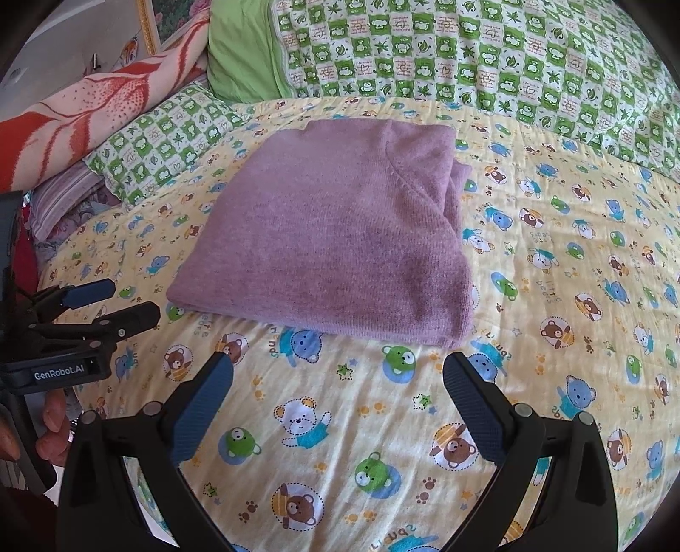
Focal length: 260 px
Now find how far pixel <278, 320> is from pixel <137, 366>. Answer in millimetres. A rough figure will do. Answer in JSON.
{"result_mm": 143}
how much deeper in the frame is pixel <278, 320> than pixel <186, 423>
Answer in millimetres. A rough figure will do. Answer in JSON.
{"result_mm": 104}
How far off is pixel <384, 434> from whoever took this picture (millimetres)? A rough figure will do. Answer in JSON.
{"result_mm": 130}
